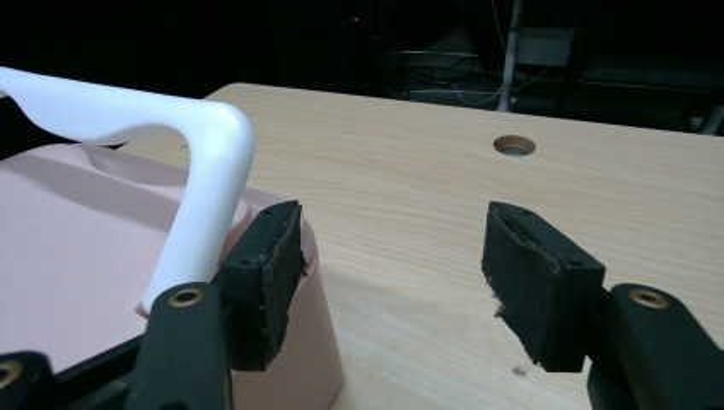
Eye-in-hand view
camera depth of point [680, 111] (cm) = 160.7
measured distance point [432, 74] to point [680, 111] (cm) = 119.1
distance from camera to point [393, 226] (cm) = 37.1
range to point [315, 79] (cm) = 180.7
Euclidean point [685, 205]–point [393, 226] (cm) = 27.6
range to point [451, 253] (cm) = 33.5
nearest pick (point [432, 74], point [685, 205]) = point [685, 205]
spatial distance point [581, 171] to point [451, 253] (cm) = 19.1
